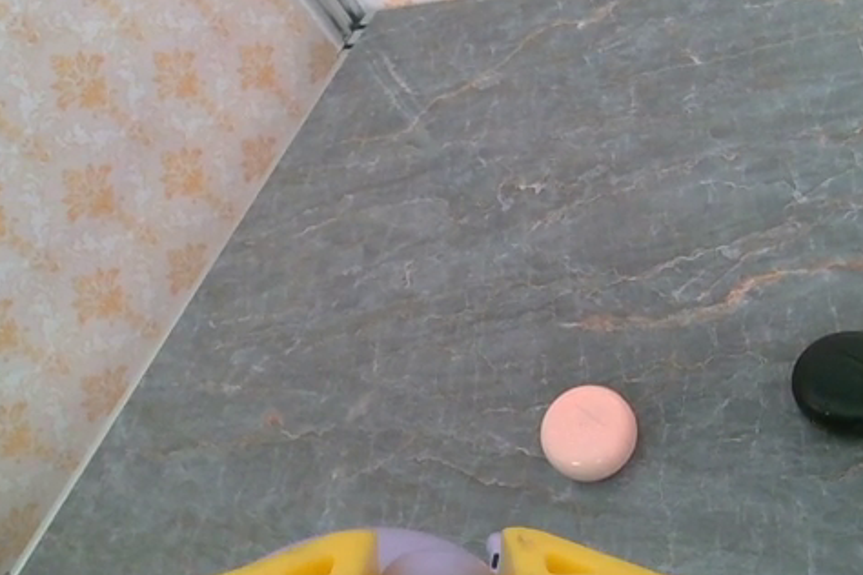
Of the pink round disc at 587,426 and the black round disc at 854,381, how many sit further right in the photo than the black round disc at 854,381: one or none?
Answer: None
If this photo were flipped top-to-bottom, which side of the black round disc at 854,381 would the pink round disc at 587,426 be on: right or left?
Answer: Left
